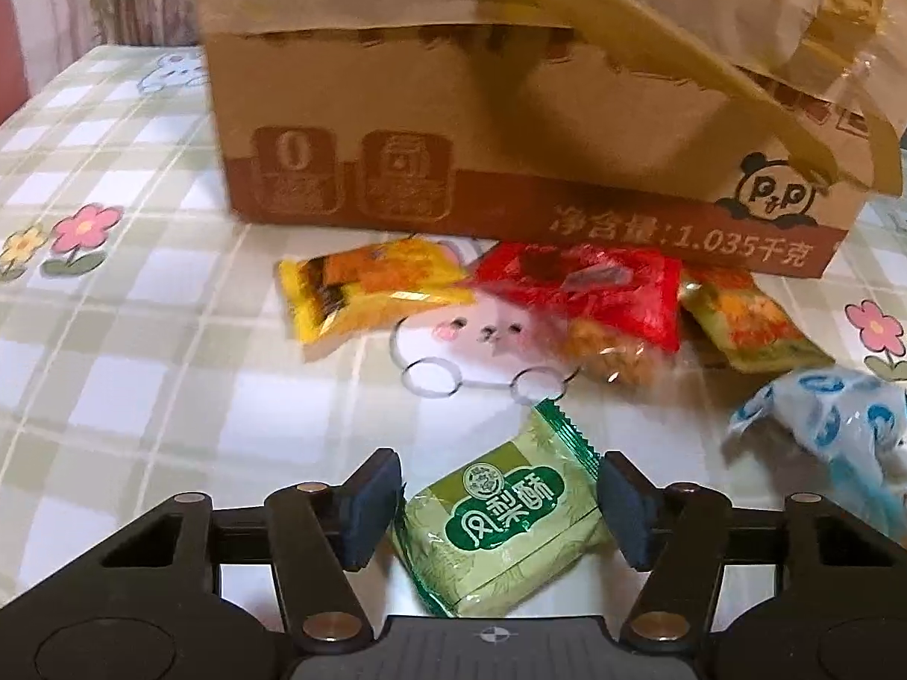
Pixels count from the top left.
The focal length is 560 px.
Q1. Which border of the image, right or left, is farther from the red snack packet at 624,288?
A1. Left.

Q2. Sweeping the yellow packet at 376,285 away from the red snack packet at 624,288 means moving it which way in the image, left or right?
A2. Left.

